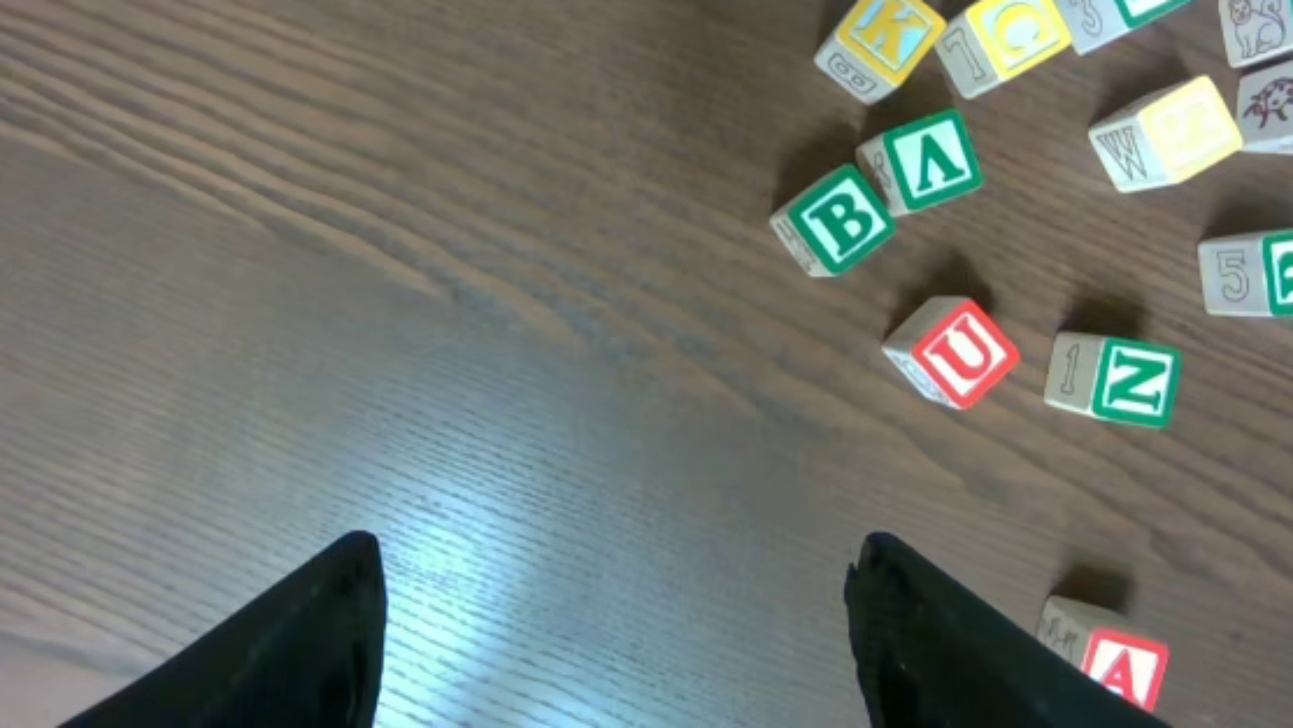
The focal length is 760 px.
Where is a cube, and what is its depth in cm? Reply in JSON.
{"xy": [882, 38], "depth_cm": 26.8}
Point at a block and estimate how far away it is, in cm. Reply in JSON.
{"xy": [1008, 33], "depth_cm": 26.8}
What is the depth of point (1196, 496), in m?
0.30
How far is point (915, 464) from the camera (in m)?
0.30
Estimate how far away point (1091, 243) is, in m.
0.30
